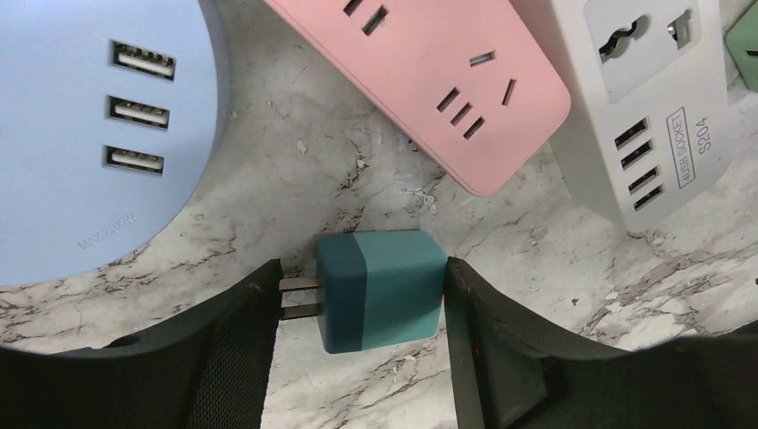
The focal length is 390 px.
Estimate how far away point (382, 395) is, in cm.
20.2
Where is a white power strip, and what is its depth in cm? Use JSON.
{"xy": [643, 147], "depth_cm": 13.7}
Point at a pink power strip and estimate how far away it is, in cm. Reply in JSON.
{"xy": [443, 58], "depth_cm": 10.4}
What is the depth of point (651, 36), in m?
0.11
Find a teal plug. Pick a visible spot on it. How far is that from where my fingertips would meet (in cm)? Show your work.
Where the fingertips would meet: pixel (363, 267), depth ≈ 14.9 cm
Teal plug: pixel (380, 267), depth ≈ 13.2 cm
Forward = object depth - fingertip depth = 13.2 - 14.9 = -1.7 cm
Right of the fingertips ≈ 0.6 cm
Down from the fingertips ≈ -0.2 cm
Straight-line distance = sqrt(forward^2 + right^2 + down^2) = sqrt((-1.7)^2 + 0.6^2 + (-0.2)^2) = 1.8 cm
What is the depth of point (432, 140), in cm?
11.4
